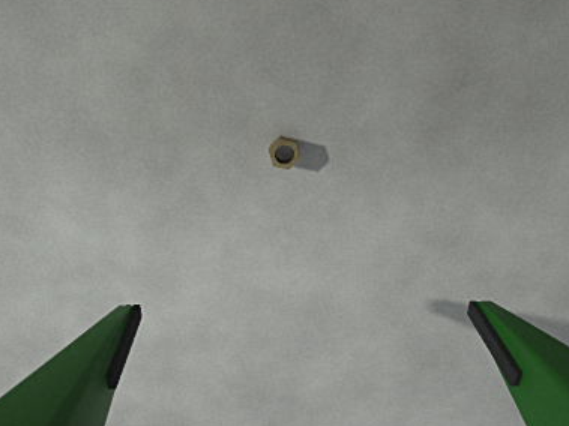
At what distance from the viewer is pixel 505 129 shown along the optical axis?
0.176 m

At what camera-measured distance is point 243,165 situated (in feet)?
0.582

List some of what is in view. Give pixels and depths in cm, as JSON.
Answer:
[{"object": "nut", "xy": [282, 162], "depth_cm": 17.4}]

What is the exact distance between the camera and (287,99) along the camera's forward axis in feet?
0.554

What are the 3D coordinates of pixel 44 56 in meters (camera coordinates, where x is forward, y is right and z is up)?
(0.160, -0.078, 0.050)

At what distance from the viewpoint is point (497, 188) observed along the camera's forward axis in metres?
0.185

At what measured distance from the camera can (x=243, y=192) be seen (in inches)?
7.15

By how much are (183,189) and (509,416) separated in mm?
179

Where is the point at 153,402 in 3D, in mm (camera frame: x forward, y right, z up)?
(221, -60, -86)

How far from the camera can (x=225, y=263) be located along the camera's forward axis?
0.193m

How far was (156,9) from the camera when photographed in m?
0.156

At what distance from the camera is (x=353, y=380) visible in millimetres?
219
